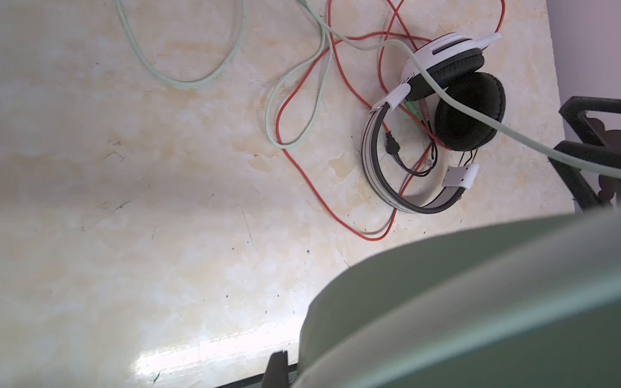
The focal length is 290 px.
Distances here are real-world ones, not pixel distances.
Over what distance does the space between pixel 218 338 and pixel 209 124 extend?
0.217m

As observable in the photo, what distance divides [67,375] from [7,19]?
0.991ft

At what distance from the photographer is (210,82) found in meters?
0.323

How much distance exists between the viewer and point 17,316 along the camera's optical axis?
226mm

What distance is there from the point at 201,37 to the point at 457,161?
412 mm

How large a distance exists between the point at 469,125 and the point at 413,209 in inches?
5.33

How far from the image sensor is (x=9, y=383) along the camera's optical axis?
0.219 meters

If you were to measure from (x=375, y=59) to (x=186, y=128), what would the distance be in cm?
28.7

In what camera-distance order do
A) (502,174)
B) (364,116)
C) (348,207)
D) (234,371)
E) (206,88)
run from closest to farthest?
(234,371) < (206,88) < (348,207) < (364,116) < (502,174)

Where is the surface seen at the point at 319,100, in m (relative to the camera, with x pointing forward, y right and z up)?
(0.381, 0.010, 0.114)

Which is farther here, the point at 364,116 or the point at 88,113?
the point at 364,116

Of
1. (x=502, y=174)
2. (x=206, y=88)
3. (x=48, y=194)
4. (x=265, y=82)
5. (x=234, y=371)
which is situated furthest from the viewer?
(x=502, y=174)

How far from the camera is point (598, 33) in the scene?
643mm

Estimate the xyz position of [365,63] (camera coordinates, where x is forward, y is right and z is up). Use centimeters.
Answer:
(42.5, 7.7, 17.4)

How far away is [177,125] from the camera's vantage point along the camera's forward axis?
0.990 feet

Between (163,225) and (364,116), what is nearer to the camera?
(163,225)

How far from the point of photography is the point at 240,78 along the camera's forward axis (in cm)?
33.9

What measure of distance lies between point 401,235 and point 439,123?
17.3 cm

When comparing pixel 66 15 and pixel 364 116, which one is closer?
pixel 66 15

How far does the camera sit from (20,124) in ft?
0.796

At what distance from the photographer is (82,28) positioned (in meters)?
0.273

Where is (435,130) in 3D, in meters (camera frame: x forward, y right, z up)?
(0.466, 0.193, 0.091)

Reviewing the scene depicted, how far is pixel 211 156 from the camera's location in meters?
0.314
